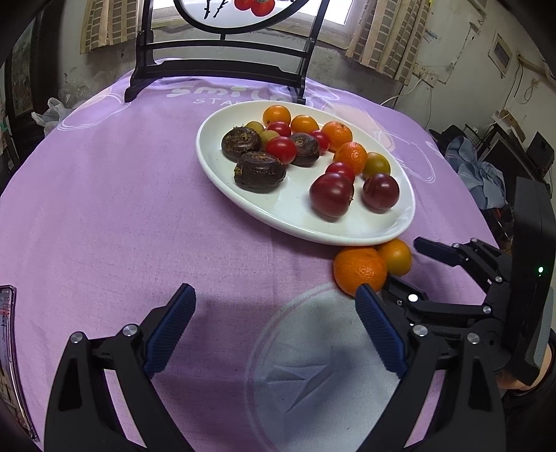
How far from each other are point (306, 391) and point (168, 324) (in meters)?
0.101

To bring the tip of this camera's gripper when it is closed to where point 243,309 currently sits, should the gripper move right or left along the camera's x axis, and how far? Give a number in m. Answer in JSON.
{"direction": "left", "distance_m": 0.022}

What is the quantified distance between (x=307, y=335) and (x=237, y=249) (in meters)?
0.083

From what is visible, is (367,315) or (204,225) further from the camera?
(204,225)

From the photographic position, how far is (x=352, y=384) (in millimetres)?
119

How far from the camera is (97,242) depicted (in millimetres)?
134

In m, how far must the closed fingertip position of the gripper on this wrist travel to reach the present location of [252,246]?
0.047

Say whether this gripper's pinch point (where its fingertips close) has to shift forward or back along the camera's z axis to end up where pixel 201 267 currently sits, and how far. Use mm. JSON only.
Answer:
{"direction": "forward", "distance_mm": 19}

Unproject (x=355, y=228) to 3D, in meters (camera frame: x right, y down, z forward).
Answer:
(0.076, -0.001, 0.193)

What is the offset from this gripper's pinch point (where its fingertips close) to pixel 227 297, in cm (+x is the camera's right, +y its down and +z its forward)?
(-3.3, 1.3, 1.2)

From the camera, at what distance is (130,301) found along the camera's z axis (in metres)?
0.120

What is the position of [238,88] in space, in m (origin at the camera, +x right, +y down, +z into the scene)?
(-0.073, -0.282, 0.356)

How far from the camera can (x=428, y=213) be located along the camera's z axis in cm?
25.7

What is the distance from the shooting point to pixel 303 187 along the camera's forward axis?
215mm

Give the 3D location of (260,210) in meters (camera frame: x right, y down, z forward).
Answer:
(-0.010, -0.013, 0.143)

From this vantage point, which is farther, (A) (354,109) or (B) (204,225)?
(A) (354,109)

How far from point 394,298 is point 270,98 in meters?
0.379

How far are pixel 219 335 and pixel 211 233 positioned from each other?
8.0cm

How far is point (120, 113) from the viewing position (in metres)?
0.243

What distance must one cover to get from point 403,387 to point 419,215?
0.274m

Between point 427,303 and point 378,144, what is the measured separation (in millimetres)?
245

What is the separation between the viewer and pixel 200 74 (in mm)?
337

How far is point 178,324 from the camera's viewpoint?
0.088m

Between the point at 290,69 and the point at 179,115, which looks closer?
the point at 179,115

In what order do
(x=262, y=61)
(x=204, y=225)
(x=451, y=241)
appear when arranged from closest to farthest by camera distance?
(x=204, y=225) → (x=451, y=241) → (x=262, y=61)

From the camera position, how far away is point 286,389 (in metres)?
0.111

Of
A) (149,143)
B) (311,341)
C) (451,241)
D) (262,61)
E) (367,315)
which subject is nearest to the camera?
(367,315)
